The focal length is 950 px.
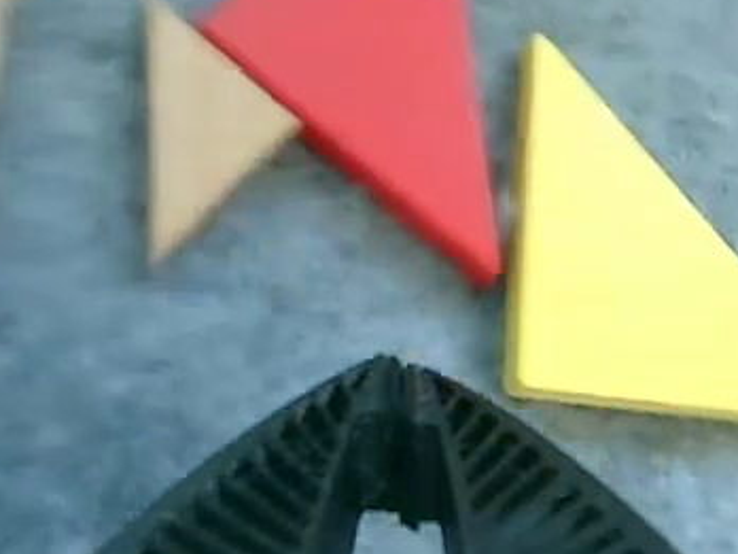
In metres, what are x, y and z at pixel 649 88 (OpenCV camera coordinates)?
(0.056, -0.038, 0.185)

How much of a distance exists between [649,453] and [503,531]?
7.9cm

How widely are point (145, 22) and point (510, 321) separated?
8.4cm

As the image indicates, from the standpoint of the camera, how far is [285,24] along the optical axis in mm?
167

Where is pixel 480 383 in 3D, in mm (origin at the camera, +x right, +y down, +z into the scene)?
(19, 18, 164)

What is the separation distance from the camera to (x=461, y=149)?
0.167 metres

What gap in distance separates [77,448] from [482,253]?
7.0 centimetres

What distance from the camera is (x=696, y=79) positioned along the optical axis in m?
0.187

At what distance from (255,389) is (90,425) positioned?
25 millimetres

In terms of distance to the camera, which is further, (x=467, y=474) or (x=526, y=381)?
(x=526, y=381)

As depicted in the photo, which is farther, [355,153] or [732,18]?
[732,18]

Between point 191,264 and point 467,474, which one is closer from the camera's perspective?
point 467,474

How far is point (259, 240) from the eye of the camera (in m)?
0.165

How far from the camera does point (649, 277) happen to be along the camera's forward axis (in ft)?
0.541

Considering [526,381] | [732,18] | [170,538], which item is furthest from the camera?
[732,18]

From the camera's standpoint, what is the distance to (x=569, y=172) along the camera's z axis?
168mm

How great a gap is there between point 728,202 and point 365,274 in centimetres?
7.4

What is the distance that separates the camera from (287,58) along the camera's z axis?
0.166 meters

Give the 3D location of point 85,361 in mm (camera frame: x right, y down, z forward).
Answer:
(-44, 13, 156)

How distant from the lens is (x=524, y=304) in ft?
0.522

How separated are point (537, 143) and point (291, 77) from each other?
1.77 inches

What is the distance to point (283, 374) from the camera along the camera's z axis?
15.9cm

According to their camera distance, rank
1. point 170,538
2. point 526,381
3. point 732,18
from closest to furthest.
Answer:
1. point 170,538
2. point 526,381
3. point 732,18
